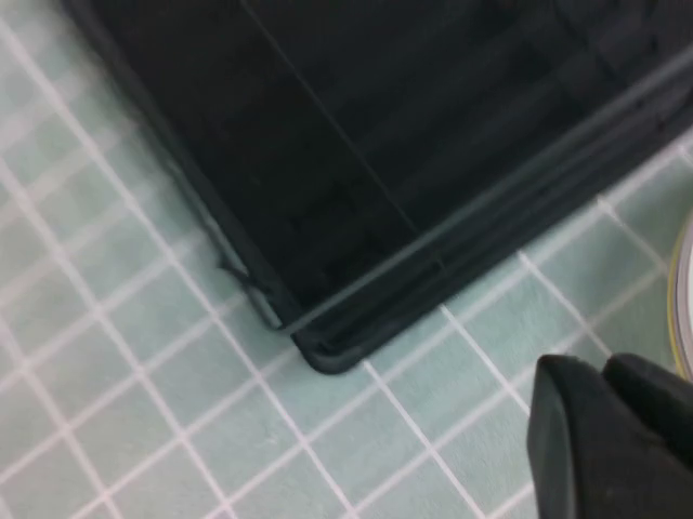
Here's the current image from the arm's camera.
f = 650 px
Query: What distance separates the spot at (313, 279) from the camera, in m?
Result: Around 0.34 metres.
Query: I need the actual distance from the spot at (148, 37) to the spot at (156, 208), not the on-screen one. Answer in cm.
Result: About 11 centimetres.
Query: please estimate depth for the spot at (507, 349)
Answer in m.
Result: It's roughly 0.32 metres from the lens.
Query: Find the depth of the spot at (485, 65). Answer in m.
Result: Approximately 0.35 metres.
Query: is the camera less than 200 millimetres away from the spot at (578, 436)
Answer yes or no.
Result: yes
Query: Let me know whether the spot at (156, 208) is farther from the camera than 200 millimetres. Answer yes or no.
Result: yes
